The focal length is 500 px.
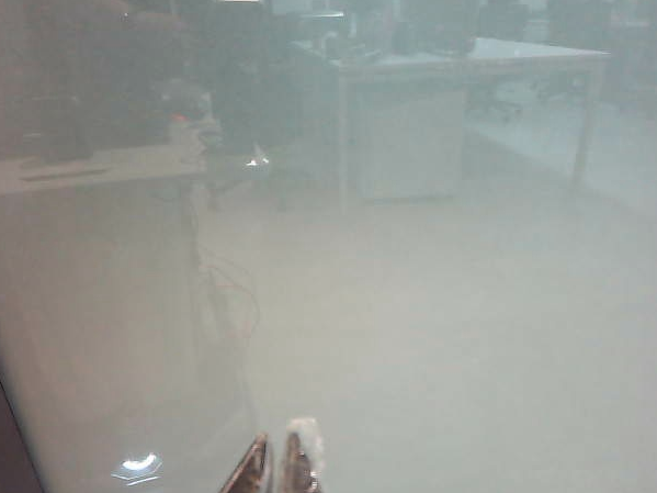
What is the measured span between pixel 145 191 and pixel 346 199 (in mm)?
110

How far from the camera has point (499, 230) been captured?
29.6cm

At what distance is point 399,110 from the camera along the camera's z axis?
258 millimetres

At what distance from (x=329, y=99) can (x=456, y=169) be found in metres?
0.08

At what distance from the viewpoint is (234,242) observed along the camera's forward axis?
0.953 feet

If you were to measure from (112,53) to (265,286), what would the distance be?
14.8 cm

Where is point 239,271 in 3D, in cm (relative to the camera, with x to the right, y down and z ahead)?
(-5.4, 1.5, 30.0)

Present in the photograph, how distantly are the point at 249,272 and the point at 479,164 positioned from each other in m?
0.15

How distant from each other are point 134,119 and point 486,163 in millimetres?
187

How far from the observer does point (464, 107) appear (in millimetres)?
259

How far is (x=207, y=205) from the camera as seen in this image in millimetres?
279

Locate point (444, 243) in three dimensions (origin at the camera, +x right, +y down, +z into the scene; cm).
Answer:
(6.9, -0.2, 29.7)

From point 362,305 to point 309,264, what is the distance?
0.147ft

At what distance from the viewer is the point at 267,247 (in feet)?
0.96

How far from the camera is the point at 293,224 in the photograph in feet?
0.94

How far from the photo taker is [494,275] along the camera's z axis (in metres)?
0.31

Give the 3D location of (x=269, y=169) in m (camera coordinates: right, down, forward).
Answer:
(-0.032, -0.042, 0.270)

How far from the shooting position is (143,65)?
0.792 feet
